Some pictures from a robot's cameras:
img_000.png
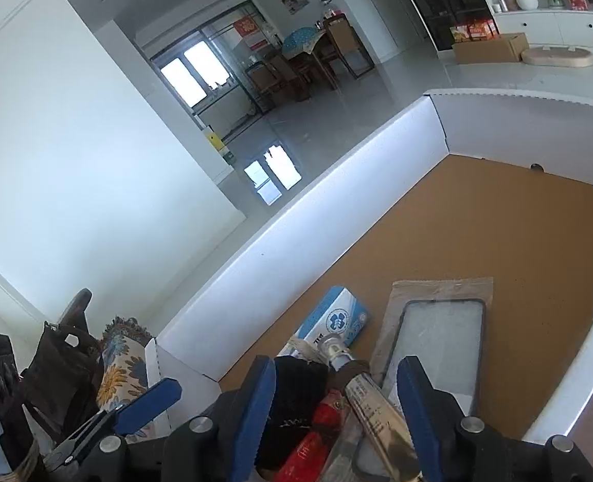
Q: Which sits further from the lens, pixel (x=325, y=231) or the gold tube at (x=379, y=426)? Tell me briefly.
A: Pixel (x=325, y=231) is farther.
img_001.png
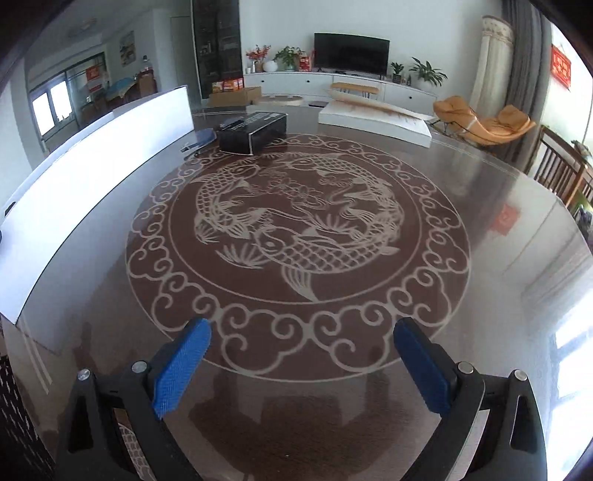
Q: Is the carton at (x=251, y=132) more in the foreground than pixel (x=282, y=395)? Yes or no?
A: No.
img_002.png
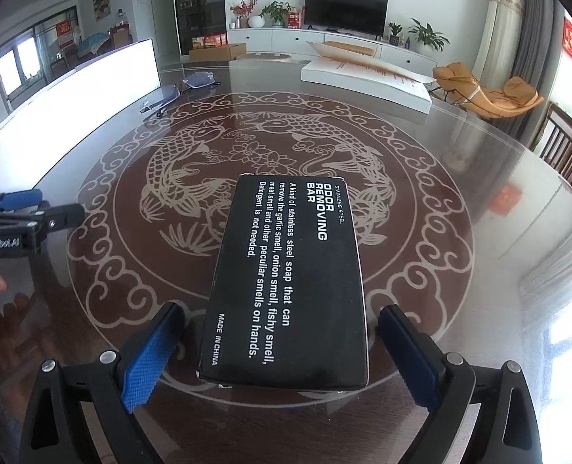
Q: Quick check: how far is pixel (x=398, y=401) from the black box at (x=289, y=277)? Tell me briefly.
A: That's roughly 8.5 cm.
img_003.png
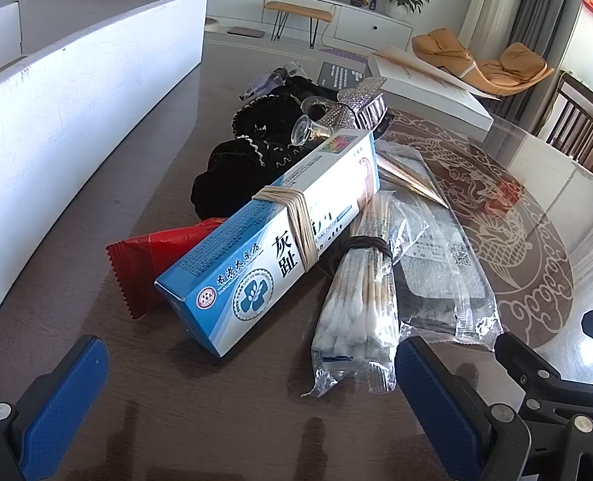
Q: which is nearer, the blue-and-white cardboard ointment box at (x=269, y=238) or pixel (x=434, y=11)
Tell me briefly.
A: The nearer one is the blue-and-white cardboard ointment box at (x=269, y=238).
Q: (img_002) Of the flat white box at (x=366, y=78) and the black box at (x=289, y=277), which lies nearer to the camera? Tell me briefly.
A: The black box is closest.
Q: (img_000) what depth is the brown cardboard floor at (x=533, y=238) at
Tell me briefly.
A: Somewhere near 22.6 cm.
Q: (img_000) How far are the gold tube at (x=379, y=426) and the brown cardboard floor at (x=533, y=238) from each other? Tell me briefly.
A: About 21.1 cm, straight-line.
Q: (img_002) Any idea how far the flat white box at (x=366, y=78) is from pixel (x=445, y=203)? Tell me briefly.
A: I get 24.2 cm.
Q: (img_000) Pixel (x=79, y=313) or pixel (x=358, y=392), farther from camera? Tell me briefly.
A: The more distant is pixel (x=79, y=313).
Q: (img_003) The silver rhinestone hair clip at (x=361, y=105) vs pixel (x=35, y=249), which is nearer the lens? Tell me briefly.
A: Pixel (x=35, y=249) is nearer the lens.
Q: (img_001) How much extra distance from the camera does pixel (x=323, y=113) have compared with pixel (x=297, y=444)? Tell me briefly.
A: Around 26.6 cm, I think.
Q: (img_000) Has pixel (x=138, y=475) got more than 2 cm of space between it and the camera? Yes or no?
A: Yes.
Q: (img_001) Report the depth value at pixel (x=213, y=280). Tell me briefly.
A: The camera is 15.9 cm from pixel (x=213, y=280).
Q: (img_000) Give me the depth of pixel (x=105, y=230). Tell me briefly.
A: About 171.8 cm.
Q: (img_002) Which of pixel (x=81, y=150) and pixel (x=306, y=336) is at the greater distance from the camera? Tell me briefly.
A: That's pixel (x=81, y=150).
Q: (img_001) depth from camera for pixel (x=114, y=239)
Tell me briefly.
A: Its depth is about 18.9 cm.
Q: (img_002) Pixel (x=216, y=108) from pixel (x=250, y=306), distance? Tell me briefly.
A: 26.3 cm
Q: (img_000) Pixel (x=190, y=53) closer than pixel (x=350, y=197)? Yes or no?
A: No.
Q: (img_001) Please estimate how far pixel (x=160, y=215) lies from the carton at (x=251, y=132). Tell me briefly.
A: Around 15.2 cm, point to point.
